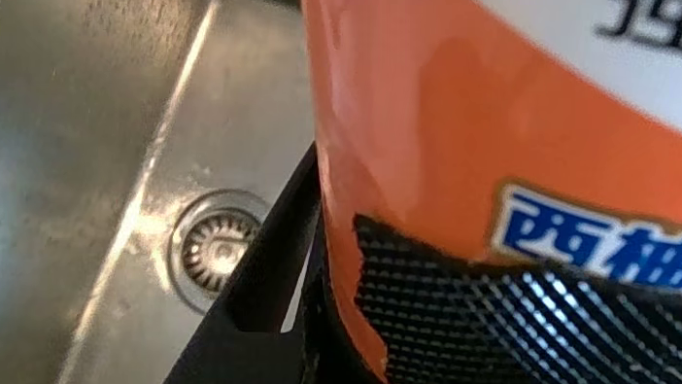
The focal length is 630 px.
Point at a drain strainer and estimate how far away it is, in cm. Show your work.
Pixel: (220, 223)
Endpoints: (178, 292), (239, 191)
Apparent span = √((239 − 178)² + (292 − 191)²) = 118 px
Real span ≈ 10.9 cm
Depth = focal length × real span ÷ apparent span = 630 × 10.9 ÷ 118 = 58.2 cm
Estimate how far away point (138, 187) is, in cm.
60.4
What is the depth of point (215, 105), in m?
0.613
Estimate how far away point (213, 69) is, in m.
0.619
